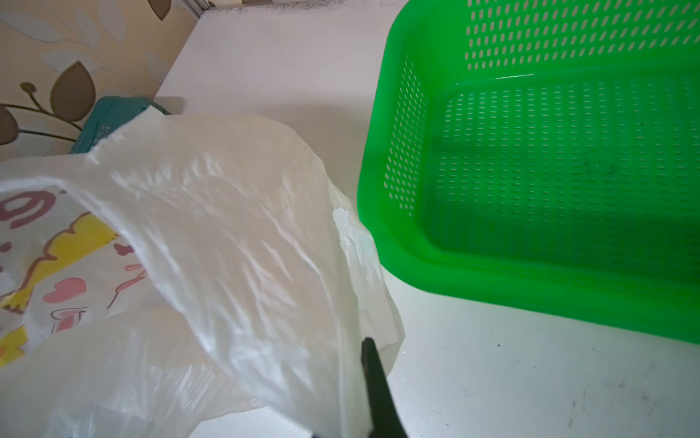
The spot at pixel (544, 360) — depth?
Roughly 19.9 cm.
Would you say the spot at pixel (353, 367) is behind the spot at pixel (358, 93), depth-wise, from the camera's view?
No.
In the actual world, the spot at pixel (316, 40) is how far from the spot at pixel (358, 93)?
Roughly 15.8 cm.
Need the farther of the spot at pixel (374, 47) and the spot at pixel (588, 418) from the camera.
The spot at pixel (374, 47).
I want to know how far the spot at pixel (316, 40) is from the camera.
Roughly 42.6 cm.
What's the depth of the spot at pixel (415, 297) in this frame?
Roughly 24.5 cm.
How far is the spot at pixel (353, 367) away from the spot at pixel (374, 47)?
Roughly 40.8 cm.
